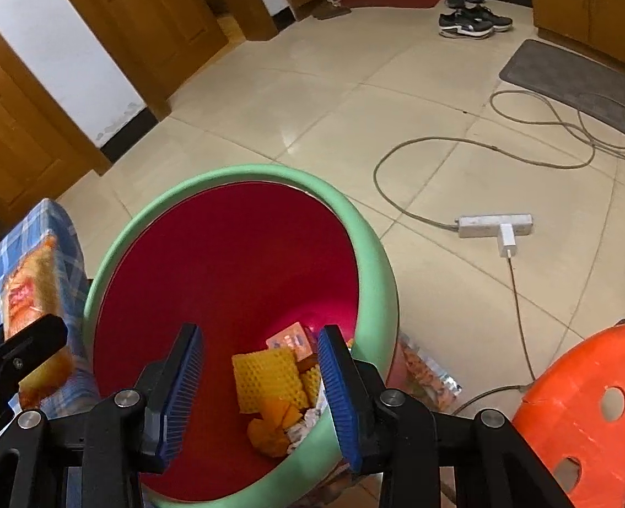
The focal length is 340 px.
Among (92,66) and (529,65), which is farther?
(92,66)

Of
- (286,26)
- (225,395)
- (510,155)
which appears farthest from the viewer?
(286,26)

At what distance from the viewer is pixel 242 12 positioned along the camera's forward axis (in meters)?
1.800

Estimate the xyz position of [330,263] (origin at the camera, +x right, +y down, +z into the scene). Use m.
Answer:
(0.017, 0.009, 0.316)

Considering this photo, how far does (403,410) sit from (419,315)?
2.130ft

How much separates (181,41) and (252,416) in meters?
2.253

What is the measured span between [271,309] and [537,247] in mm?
636

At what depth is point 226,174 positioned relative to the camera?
244mm

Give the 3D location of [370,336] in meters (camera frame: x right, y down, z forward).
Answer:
(0.025, 0.034, 0.138)

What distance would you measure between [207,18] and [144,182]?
1.432 m

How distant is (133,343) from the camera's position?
0.269m

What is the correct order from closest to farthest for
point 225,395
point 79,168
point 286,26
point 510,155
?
point 225,395 → point 510,155 → point 79,168 → point 286,26

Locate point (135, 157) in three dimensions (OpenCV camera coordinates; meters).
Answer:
(-0.897, -0.500, 1.528)

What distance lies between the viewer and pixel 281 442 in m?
0.321

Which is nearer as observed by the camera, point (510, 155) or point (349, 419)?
point (349, 419)

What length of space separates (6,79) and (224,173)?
1881 mm

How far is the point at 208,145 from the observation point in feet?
4.356

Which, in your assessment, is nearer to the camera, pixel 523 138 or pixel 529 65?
pixel 523 138

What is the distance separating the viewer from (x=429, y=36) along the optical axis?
1313 mm

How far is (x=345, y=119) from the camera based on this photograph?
44.29 inches

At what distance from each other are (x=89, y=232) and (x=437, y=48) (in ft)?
5.803

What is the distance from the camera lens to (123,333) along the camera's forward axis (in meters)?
0.261

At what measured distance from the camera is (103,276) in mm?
248
